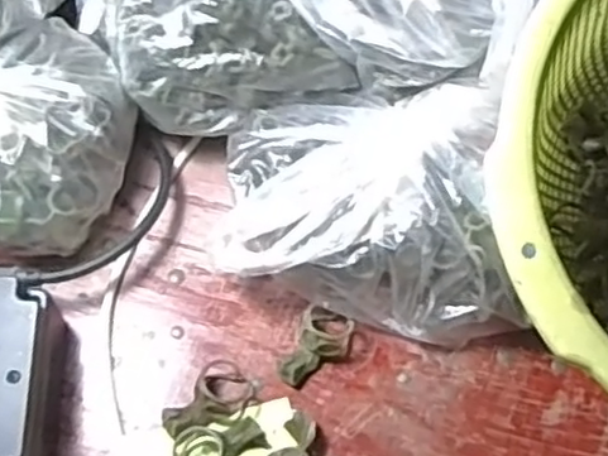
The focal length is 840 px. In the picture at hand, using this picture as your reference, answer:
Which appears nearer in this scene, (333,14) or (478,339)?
(333,14)

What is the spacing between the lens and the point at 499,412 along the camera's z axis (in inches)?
13.95

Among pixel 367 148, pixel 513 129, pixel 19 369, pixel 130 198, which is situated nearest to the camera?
pixel 513 129

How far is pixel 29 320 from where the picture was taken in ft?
1.036

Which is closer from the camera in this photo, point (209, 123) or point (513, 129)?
point (513, 129)

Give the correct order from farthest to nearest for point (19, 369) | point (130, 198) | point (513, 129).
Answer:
1. point (130, 198)
2. point (19, 369)
3. point (513, 129)

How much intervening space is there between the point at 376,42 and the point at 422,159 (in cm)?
4.9

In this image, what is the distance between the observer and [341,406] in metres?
0.355

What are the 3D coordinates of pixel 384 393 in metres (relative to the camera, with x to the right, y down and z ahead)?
(0.035, 0.071, 0.358)

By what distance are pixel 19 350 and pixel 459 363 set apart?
180mm

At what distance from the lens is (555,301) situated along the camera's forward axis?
245 millimetres

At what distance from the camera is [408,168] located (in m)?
0.336

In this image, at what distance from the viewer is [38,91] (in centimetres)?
33.6

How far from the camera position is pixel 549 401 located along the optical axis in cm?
35.6

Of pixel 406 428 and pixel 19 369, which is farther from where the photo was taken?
pixel 406 428

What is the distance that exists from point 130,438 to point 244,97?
0.151 metres

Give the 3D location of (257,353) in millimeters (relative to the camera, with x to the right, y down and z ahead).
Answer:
(-20, 54, 363)

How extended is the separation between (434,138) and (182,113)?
107 mm

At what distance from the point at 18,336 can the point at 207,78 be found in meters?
0.128

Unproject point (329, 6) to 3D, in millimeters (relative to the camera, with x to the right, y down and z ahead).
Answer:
(10, -86, 329)

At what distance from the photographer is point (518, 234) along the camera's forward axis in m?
0.251

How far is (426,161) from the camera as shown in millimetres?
334

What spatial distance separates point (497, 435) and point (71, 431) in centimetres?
17.8
